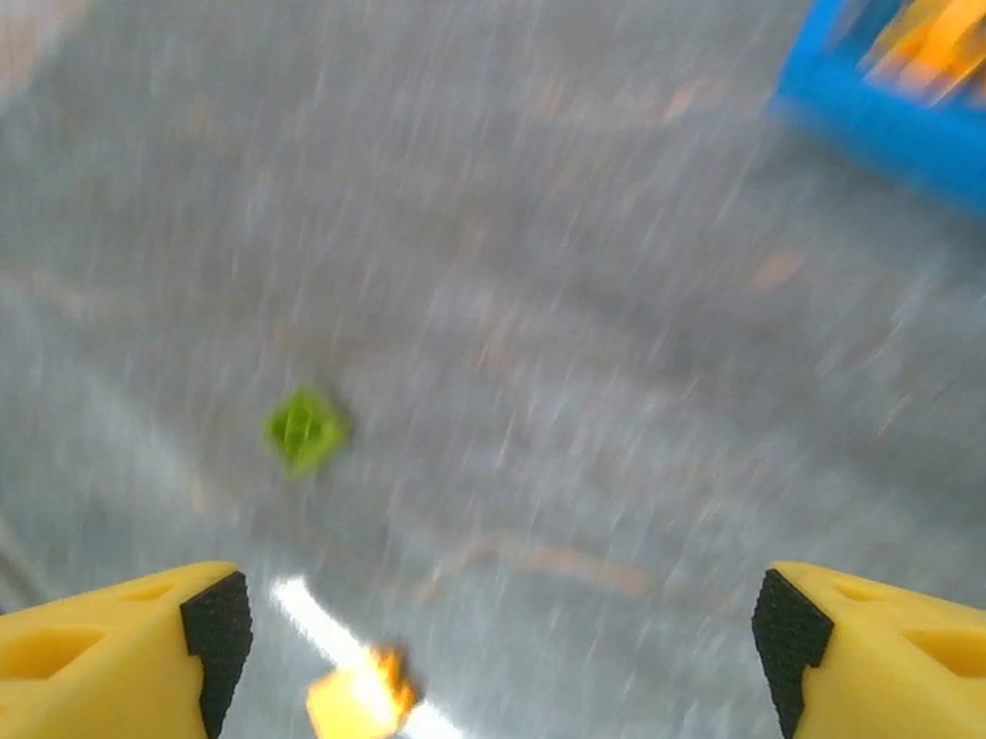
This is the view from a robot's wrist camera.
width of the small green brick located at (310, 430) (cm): 4
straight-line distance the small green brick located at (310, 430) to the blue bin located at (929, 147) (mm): 315
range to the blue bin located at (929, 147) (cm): 26
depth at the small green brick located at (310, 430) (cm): 31
